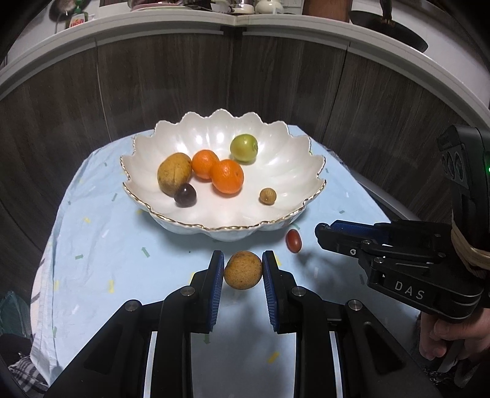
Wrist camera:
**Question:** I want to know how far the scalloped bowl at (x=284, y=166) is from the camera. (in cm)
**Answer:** 30.7 cm.

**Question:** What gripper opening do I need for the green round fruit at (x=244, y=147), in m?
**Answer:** 0.047 m.

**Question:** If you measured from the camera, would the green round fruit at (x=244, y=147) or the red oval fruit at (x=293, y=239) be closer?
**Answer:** The red oval fruit.

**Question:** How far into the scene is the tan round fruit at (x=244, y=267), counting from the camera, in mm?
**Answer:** 113 mm.

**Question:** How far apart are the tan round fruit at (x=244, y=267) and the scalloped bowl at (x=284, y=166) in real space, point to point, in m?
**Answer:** 0.233 m.

